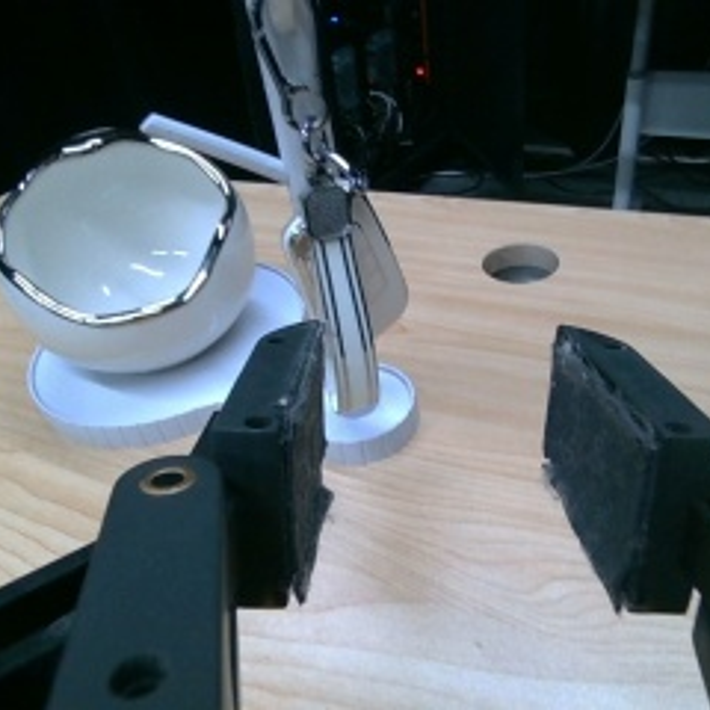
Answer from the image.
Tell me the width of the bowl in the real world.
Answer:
13 centimetres
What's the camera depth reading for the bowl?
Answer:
38 centimetres
